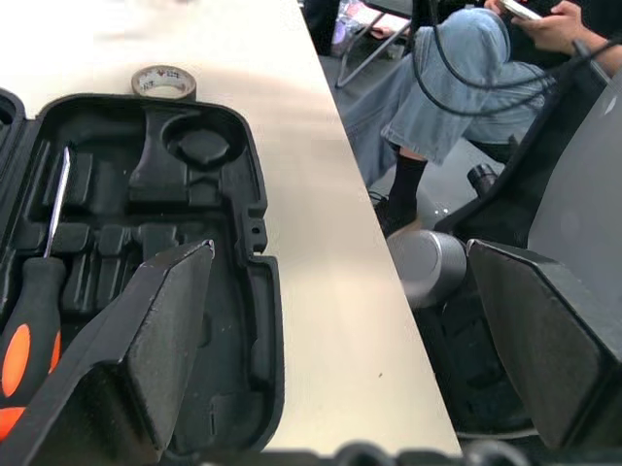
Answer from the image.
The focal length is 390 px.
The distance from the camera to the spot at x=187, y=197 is 9.7 inches.
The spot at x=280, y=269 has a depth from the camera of 9.8 inches.
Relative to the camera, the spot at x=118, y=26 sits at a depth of 13.9 inches.
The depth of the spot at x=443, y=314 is 15.9 inches.
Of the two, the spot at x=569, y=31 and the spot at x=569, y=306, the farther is the spot at x=569, y=31.
